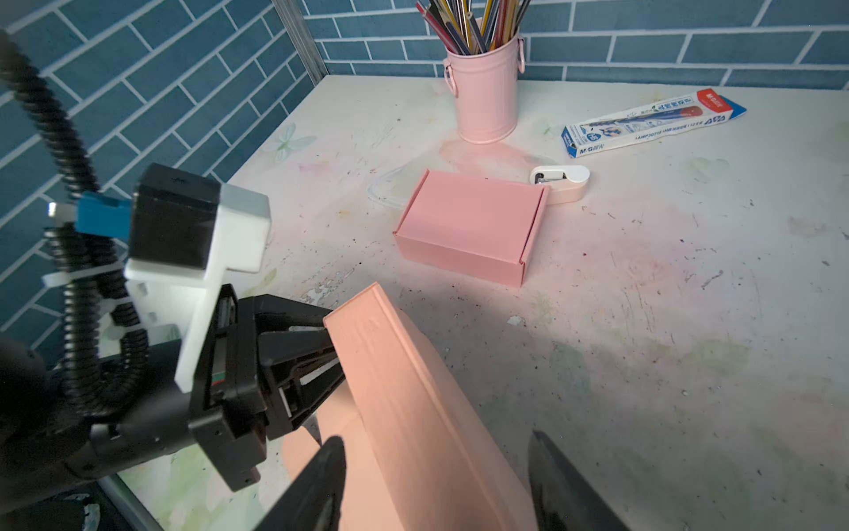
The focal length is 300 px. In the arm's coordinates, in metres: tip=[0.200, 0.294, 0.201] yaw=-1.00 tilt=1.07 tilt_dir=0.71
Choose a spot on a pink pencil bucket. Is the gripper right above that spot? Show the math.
Pink pencil bucket: at (479, 76)
Spot straight below the gripper: (450, 458)
Offset right in the picture ≈ 0.044 m
Offset up in the picture ≈ 0.396 m
Picture right, in the arm's axes = (cos(yaw), sin(yaw)) = (cos(-1.00), sin(-1.00)) = (0.540, -0.841)
Picture up, in the arm's axes = (-sin(yaw), cos(yaw)) = (0.841, 0.540)
Move = offset right × picture right + offset up × picture up = 0.044 × (0.540, -0.841) + 0.396 × (0.841, 0.540) = (0.357, 0.177) m
Goal = tip + move = (0.200, 0.294) + (0.357, 0.177) = (0.557, 0.471) m
Distance to move = √(0.357² + 0.177²) = 0.398 m
Lined up (within 0.02 m)? 0.398 ≥ 0.02, so no
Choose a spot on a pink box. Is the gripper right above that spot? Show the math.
Pink box: at (467, 229)
Spot straight below the gripper: (450, 458)
Offset right in the picture ≈ 0.007 m
Offset up in the picture ≈ 0.212 m
Picture right, in the arm's axes = (cos(yaw), sin(yaw)) = (cos(-1.00), sin(-1.00)) = (0.540, -0.841)
Picture up, in the arm's axes = (-sin(yaw), cos(yaw)) = (0.841, 0.540)
Move = offset right × picture right + offset up × picture up = 0.007 × (0.540, -0.841) + 0.212 × (0.841, 0.540) = (0.182, 0.109) m
Goal = tip + move = (0.200, 0.294) + (0.182, 0.109) = (0.382, 0.403) m
Distance to move = √(0.182² + 0.109²) = 0.212 m
Lined up (within 0.02 m)? 0.212 ≥ 0.02, so no
